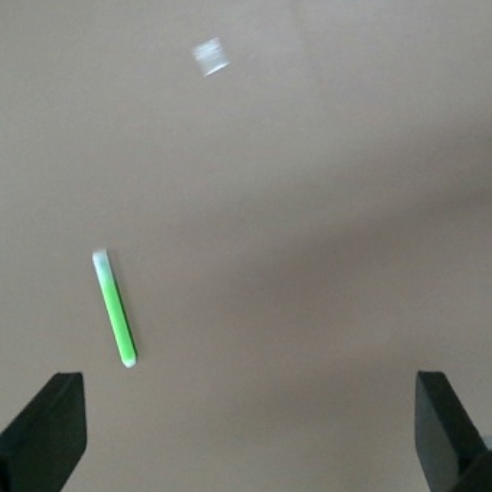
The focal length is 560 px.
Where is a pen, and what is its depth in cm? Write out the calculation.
Location: (116, 309)
Edges: (98, 250), (132, 366)
Size in pixels = sqrt((132 - 98)^2 + (366 - 250)^2) = 121 px
True size: about 13.9 cm
Distance from the camera = focal length * true size / size in pixels = 560 * 13.9 / 121 = 64.3 cm
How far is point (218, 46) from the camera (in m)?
0.563
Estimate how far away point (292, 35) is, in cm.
55.6
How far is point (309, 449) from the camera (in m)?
0.637
